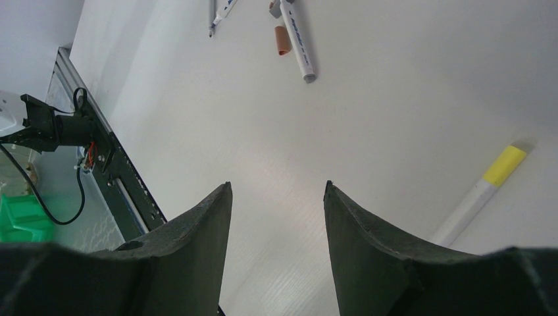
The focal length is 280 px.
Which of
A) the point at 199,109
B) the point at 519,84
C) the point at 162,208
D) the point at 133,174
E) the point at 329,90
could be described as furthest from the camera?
the point at 133,174

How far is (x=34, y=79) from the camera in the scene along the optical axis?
0.745 metres

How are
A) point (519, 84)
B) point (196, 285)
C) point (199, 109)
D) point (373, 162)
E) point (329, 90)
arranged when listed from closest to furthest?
point (196, 285)
point (519, 84)
point (373, 162)
point (329, 90)
point (199, 109)

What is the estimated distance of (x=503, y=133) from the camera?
0.212 metres

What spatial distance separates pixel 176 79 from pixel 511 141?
424mm

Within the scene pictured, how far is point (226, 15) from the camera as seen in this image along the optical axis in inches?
14.92

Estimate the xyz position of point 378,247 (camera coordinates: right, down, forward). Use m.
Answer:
(0.025, 0.023, 0.073)

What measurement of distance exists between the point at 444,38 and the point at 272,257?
0.925 ft

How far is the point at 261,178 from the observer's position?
34.6cm

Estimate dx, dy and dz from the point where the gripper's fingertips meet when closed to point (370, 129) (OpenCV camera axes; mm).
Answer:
(86, -44, 120)

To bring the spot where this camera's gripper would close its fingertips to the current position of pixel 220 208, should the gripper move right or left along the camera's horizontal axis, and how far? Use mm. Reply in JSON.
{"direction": "left", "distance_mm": 24}

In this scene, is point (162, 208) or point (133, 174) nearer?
point (162, 208)

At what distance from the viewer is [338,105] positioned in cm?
28.8

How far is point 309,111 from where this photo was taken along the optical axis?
30.8 cm

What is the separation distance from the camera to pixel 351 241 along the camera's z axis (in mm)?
93

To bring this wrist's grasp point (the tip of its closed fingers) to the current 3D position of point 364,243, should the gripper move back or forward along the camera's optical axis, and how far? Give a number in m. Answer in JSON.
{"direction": "back", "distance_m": 0.069}

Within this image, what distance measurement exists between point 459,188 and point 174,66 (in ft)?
1.371

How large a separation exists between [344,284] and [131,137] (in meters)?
0.525

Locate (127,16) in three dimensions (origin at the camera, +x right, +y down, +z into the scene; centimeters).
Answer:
(-29.0, -26.7, 53.1)

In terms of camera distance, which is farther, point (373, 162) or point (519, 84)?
point (373, 162)

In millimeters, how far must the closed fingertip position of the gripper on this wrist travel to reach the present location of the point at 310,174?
161

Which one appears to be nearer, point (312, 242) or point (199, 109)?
point (312, 242)

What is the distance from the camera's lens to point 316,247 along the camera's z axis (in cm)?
30.4

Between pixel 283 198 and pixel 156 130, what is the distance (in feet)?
0.906

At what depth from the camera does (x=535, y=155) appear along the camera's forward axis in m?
0.201

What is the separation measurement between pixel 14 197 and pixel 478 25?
1059 mm

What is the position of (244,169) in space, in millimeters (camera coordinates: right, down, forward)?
(-47, 14, 363)
